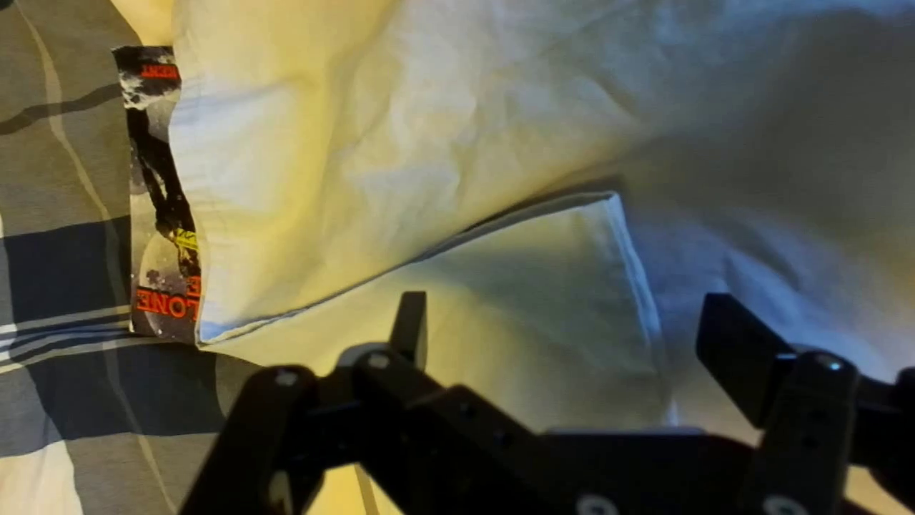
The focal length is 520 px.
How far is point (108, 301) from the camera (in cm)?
36.2
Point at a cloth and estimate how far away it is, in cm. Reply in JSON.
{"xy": [116, 399], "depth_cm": 34.9}
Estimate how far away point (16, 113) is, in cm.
36.3
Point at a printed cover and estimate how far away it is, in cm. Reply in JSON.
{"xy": [163, 234], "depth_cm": 31.6}
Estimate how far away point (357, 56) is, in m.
0.222
